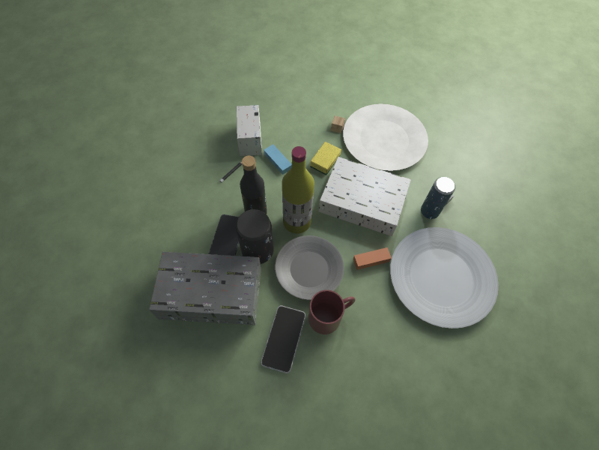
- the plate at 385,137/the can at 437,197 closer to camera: the can
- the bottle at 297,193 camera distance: 95.5 centimeters
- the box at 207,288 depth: 96.5 centimeters
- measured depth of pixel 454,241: 110.8 centimeters
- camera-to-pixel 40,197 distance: 116.2 centimeters
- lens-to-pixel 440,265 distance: 108.3 centimeters
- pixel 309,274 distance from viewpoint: 106.5 centimeters
